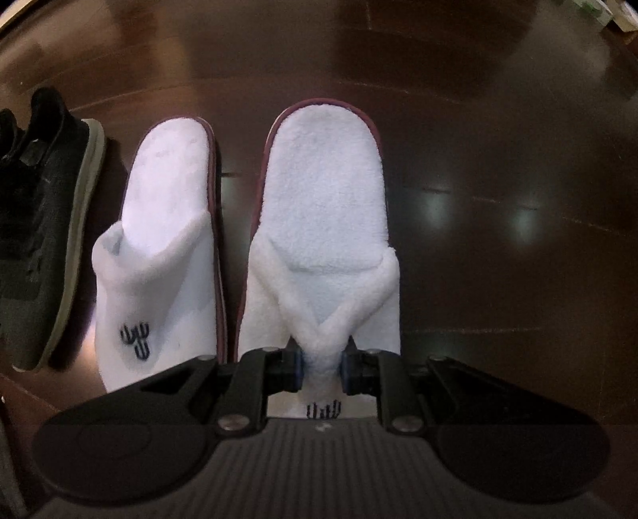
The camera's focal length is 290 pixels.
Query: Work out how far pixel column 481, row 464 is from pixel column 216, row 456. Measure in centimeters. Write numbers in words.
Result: Five centimetres
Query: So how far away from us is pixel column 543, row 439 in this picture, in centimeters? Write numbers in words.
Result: Four centimetres
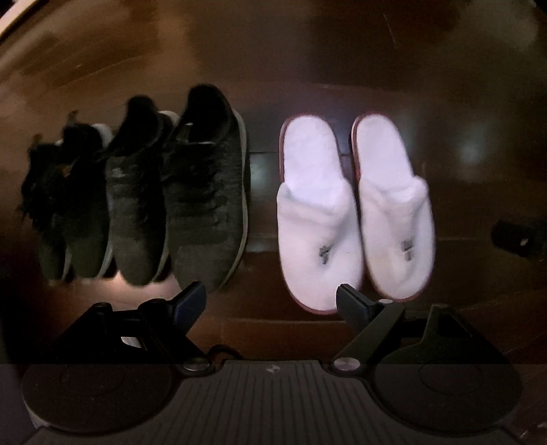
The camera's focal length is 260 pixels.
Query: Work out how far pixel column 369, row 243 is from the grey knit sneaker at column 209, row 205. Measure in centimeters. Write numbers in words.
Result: Twenty-one centimetres
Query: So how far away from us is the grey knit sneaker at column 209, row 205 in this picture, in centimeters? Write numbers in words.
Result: Thirty centimetres
